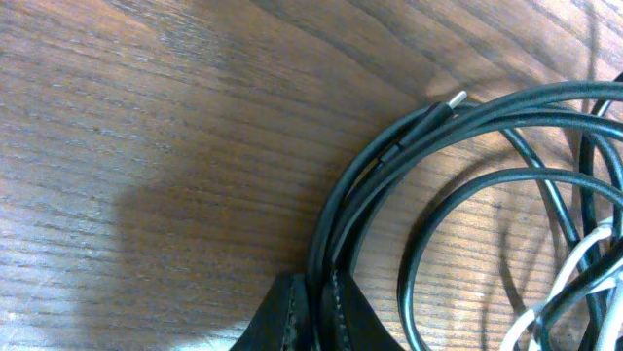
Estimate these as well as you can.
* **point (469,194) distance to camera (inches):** 4.5
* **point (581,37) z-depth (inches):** 5.2
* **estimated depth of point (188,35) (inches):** 3.3
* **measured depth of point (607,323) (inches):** 5.3
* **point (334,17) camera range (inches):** 3.8
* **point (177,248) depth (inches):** 3.4
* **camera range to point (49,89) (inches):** 2.9
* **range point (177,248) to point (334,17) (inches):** 3.2
